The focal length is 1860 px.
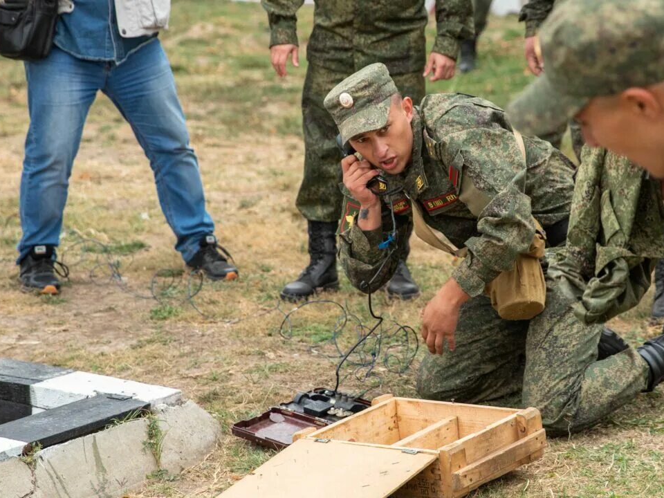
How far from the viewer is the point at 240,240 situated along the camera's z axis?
12173mm

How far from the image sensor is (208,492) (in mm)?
6076

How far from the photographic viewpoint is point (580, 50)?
3.48 meters

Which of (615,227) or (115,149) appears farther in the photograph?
(115,149)

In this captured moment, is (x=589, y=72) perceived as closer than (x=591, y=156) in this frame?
Yes

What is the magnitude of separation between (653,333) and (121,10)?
3.23m

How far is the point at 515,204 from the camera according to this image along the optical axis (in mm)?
6526

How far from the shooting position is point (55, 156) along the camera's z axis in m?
9.86

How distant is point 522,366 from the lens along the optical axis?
7769 mm

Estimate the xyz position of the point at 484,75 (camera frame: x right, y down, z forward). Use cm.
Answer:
(188, -214, 2289)

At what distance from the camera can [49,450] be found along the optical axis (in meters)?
5.82

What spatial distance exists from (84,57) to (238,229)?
9.99 ft

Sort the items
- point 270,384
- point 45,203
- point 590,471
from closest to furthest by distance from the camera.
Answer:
point 590,471, point 270,384, point 45,203

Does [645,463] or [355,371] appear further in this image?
[355,371]

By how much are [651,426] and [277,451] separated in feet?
4.68

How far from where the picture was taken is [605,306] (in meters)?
5.23

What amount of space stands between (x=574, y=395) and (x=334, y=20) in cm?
340

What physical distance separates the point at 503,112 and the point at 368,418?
4.40 ft

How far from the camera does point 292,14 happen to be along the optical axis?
990 cm

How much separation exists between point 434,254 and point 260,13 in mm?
20087

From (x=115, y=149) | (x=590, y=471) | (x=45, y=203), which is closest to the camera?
(x=590, y=471)

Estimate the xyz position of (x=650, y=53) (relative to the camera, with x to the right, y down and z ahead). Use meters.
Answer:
(0.59, -0.36, 3.44)

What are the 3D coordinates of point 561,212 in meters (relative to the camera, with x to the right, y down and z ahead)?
(0.93, -0.15, 7.50)
